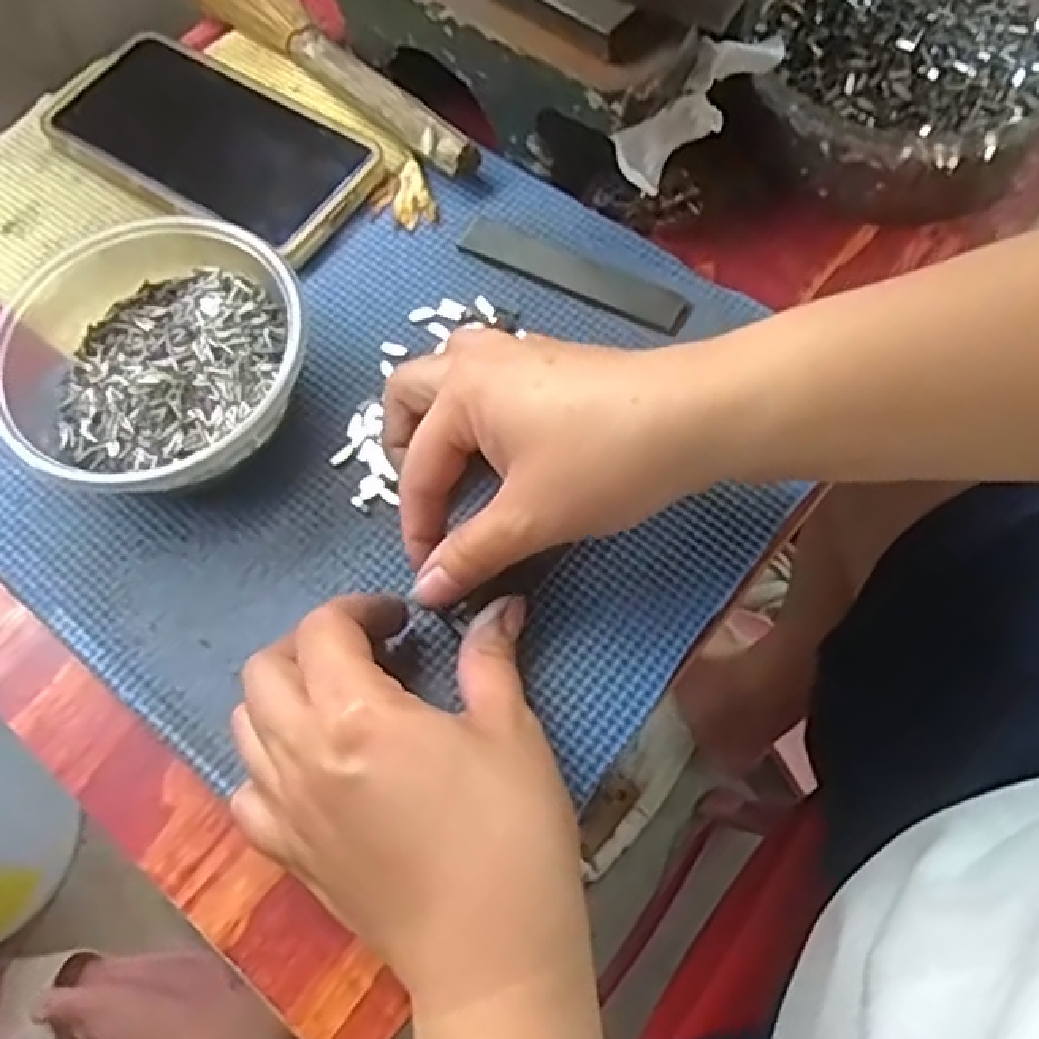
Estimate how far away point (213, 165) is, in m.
0.412
